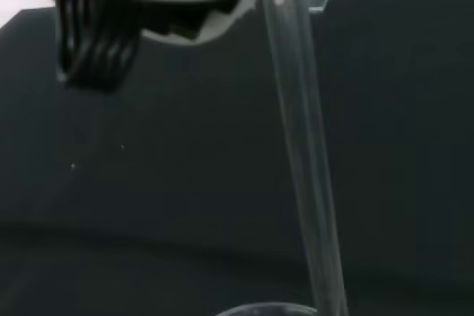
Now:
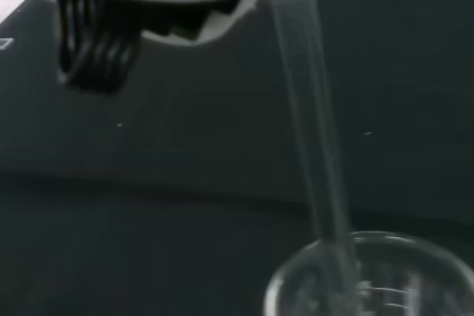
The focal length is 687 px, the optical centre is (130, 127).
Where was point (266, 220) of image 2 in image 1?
[206, 272]
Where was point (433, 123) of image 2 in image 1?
[382, 172]
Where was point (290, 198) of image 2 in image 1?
[232, 248]
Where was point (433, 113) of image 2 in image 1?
[383, 161]
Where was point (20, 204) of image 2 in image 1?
out of view
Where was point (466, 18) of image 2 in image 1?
[424, 62]
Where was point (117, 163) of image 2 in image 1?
[64, 206]
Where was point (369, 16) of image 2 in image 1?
[328, 57]
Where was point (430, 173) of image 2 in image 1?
[374, 225]
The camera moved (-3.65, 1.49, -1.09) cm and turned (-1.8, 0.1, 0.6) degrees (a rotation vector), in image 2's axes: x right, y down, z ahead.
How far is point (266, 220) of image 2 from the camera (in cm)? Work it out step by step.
Same point in image 1: (206, 272)
Lens distortion: small
With the camera's turn undone = (206, 272) rotated by (1.8, -0.1, -0.6) degrees = (206, 249)
Disparity in x = 206 − 266 = -60 px
Pixels from centre = 206 − 130 = 76 px
Depth = (focal length × move right − pixels from centre × move ahead) ÷ disparity = (687 × (-3.65) − 76 × (-1.09)) ÷ (-60) = (-2507.55 − (-82.84)) ÷ (-60) = -2424.71 ÷ (-60) = 40.4 cm
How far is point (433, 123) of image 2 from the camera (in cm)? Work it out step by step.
Same point in image 1: (382, 172)
Lens distortion: small
With the camera's turn undone = (382, 172) rotated by (1.8, -0.1, -0.6) degrees = (381, 148)
Disparity in x = 381 − 433 = -52 px
Pixels from centre = 381 − 130 = 251 px
Depth = (focal length × move right − pixels from centre × move ahead) ÷ disparity = (687 × (-3.65) − 251 × (-1.09)) ÷ (-52) = (-2507.55 − (-273.59)) ÷ (-52) = -2233.96 ÷ (-52) = 43.0 cm
